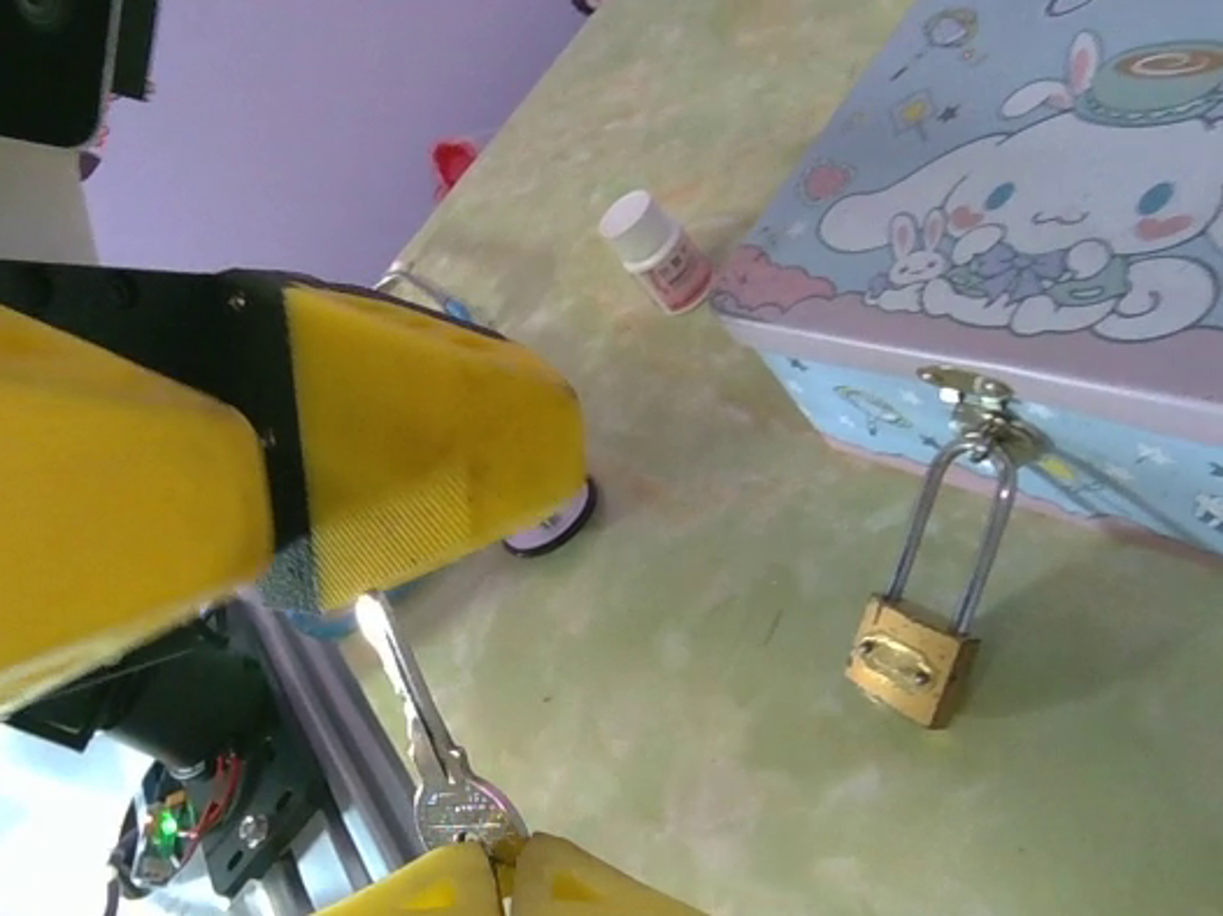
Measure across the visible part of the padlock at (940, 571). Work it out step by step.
Real span ~ 7.6 cm
Edges: (895, 709), (990, 425)
Span in the image = sqrt((990 - 895)**2 + (709 - 425)**2) = 299 px
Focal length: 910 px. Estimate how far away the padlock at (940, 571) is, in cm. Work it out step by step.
Depth = focal length * real span / span in the image = 910 * 7.6 / 299 = 23.1 cm
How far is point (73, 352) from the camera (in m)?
0.087
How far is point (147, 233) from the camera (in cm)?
65.7
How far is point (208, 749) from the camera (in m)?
0.441
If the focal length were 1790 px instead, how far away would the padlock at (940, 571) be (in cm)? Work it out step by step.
Depth = focal length * real span / span in the image = 1790 * 7.6 / 299 = 45.5 cm
